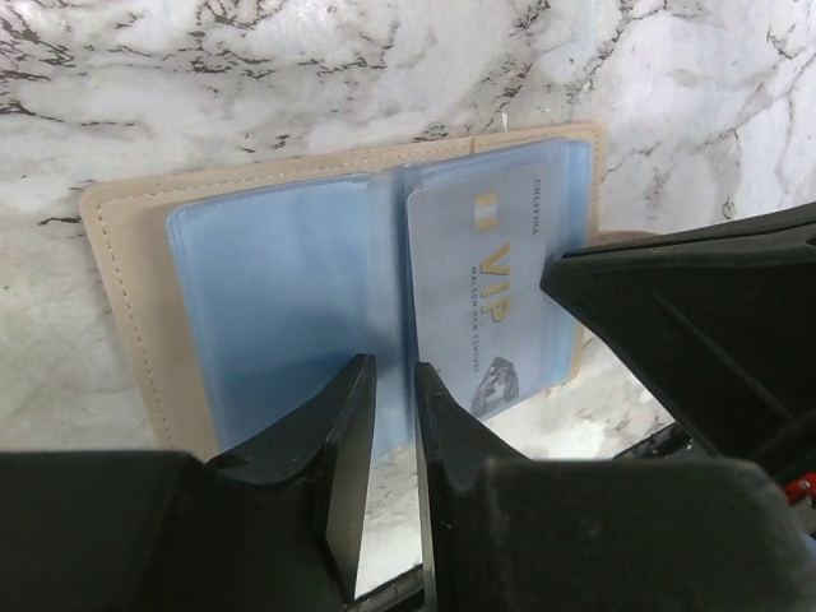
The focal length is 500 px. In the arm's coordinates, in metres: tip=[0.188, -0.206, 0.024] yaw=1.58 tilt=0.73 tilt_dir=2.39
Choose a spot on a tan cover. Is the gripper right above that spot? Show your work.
Tan cover: pixel (125, 213)
Going straight down, the gripper lands at: (369, 358)
Error right in the picture ≈ -0.060 m
Error up in the picture ≈ 0.052 m
Picture right, in the arm's axes = (cos(yaw), sin(yaw)) = (cos(1.58), sin(1.58)) = (-0.009, 1.000)
Picture up, in the arm's axes = (-sin(yaw), cos(yaw)) = (-1.000, -0.009)
Move = error right × picture right + error up × picture up = -0.060 × (-0.009, 1.000) + 0.052 × (-1.000, -0.009) = (-0.051, -0.060) m
Goal = tip + move = (0.188, -0.206) + (-0.051, -0.060) = (0.137, -0.266) m
Length of the move = √((-0.051)² + (-0.060)²) = 0.079 m
Lined up (within 0.02 m)? 0.079 ≥ 0.02, so no
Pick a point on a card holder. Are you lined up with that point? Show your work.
Card holder: pixel (298, 279)
Going straight down, the gripper lands at: (369, 358)
Error right in the picture ≈ -0.024 m
Error up in the picture ≈ 0.032 m
Picture right, in the arm's axes = (cos(yaw), sin(yaw)) = (cos(1.58), sin(1.58)) = (-0.009, 1.000)
Picture up, in the arm's axes = (-sin(yaw), cos(yaw)) = (-1.000, -0.009)
Move = error right × picture right + error up × picture up = -0.024 × (-0.009, 1.000) + 0.032 × (-1.000, -0.009) = (-0.032, -0.024) m
Goal = tip + move = (0.188, -0.206) + (-0.032, -0.024) = (0.156, -0.230) m
Length of the move = √((-0.032)² + (-0.024)²) = 0.040 m
Lined up (within 0.02 m)? 0.040 ≥ 0.02, so no
